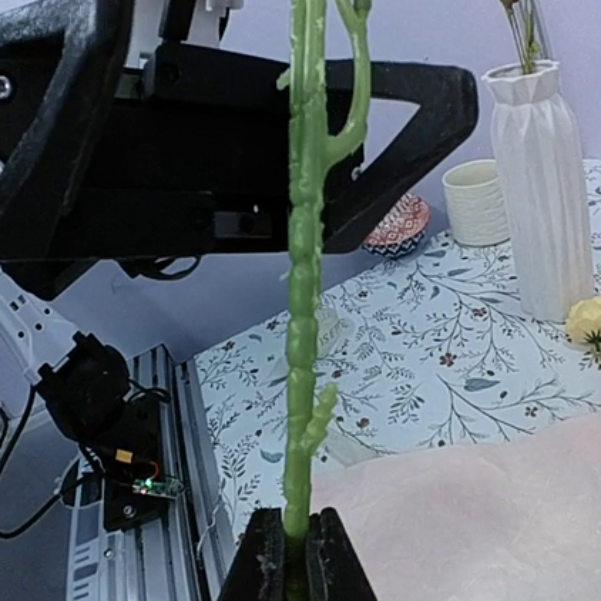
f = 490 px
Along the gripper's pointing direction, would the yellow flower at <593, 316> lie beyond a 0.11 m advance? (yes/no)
Yes
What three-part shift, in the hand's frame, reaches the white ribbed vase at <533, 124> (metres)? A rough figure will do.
Right 0.19 m, then up 0.05 m, then forward 0.30 m
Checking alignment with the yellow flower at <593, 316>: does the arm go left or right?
Right
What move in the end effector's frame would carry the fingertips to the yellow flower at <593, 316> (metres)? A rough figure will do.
Right 0.26 m, then down 0.10 m, then forward 0.25 m
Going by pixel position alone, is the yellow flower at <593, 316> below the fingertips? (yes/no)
No
